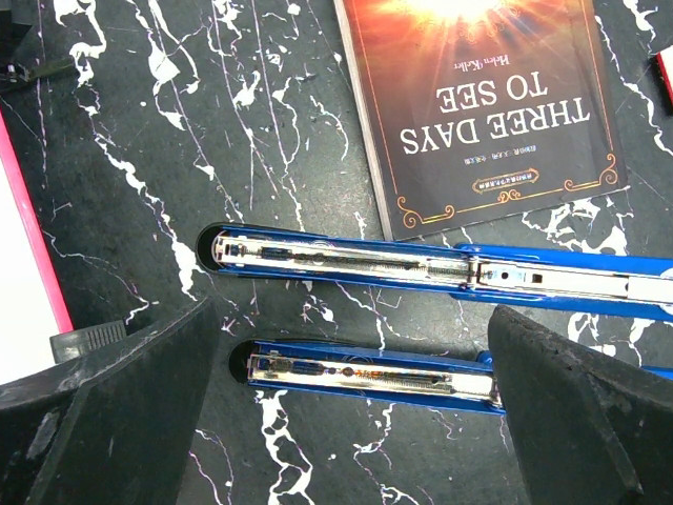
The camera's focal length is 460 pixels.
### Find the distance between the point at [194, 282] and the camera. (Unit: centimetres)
25.7 cm

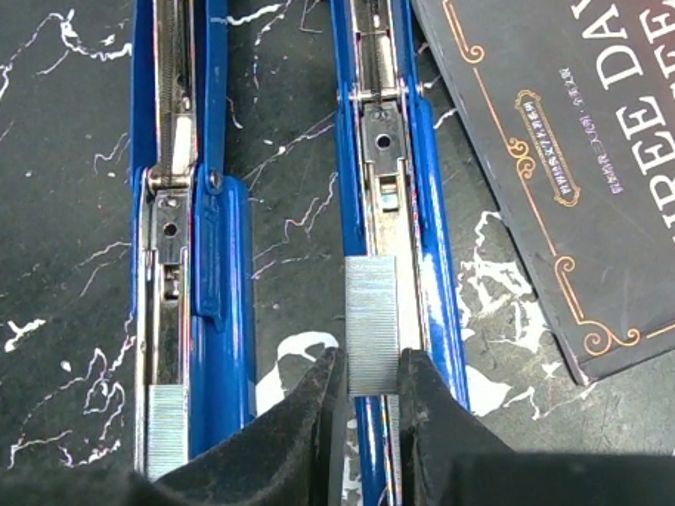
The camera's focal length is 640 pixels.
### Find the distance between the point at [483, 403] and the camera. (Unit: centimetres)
19.6 cm

